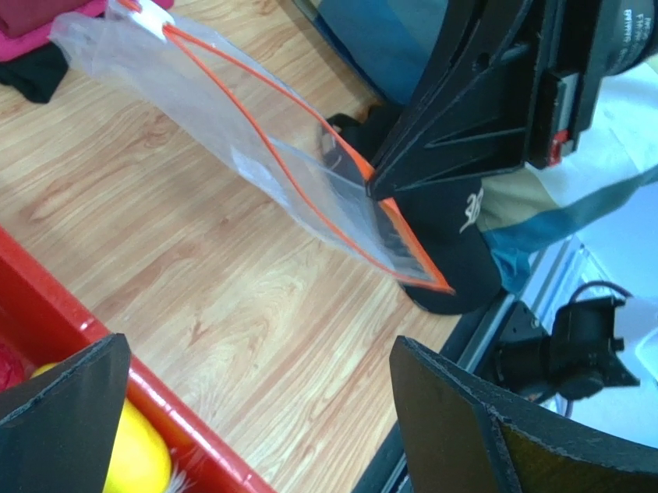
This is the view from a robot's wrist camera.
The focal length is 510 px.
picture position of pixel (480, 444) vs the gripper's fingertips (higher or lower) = lower
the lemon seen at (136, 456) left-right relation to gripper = left
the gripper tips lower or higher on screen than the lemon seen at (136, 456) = higher
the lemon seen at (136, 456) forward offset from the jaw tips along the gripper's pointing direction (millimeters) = 39
